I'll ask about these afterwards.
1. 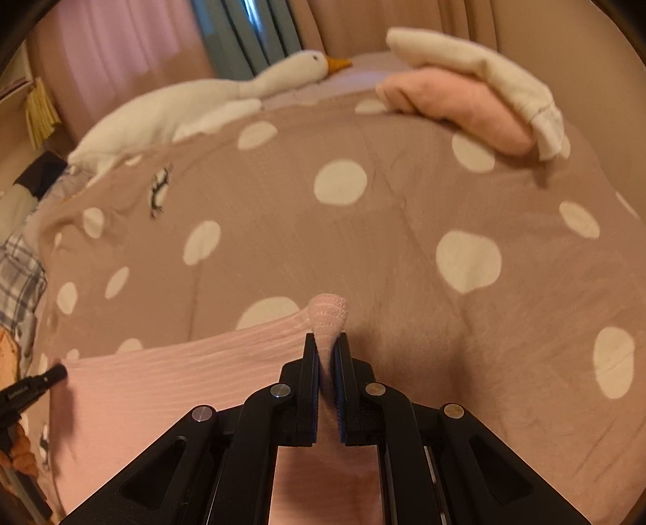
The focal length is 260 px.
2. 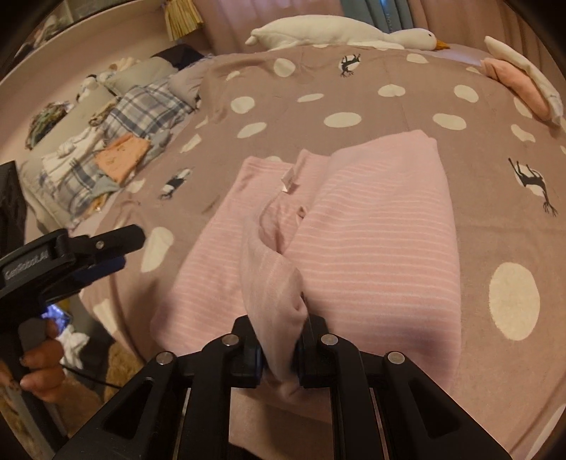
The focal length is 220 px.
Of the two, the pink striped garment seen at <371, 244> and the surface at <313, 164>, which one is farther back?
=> surface at <313, 164>
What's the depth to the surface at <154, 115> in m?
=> 0.71
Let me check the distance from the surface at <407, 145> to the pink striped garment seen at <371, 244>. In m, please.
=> 0.13
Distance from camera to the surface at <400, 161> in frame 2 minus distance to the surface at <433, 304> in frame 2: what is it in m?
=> 0.07
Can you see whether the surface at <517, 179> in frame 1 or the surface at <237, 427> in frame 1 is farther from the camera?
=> surface at <517, 179> in frame 1
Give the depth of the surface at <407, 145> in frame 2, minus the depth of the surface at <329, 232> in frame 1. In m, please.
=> -0.10
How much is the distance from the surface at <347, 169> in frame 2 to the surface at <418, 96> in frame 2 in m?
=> 0.38
